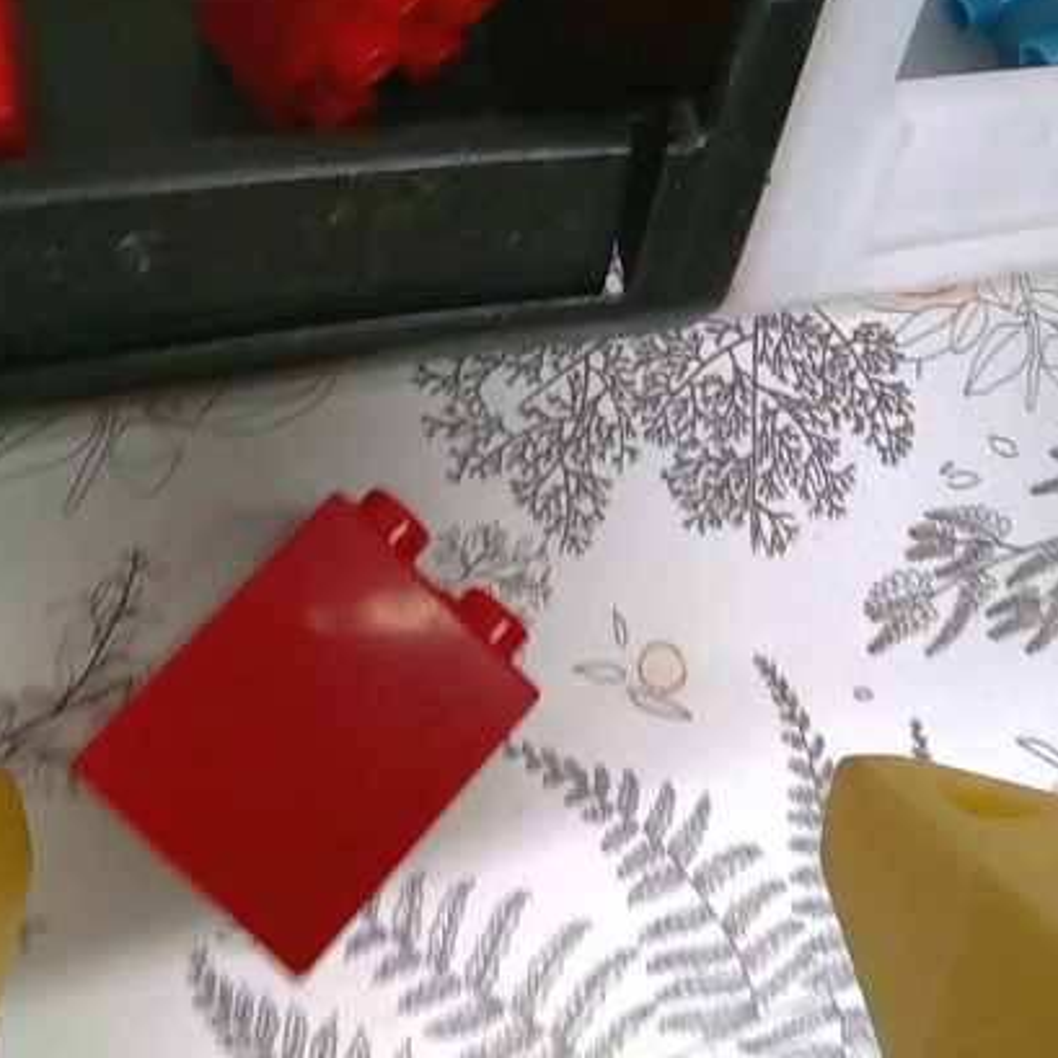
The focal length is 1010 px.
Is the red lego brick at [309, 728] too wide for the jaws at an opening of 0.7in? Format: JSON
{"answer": true}
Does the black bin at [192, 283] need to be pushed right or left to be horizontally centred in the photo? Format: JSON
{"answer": "right"}
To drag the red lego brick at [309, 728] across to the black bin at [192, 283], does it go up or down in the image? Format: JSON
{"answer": "up"}
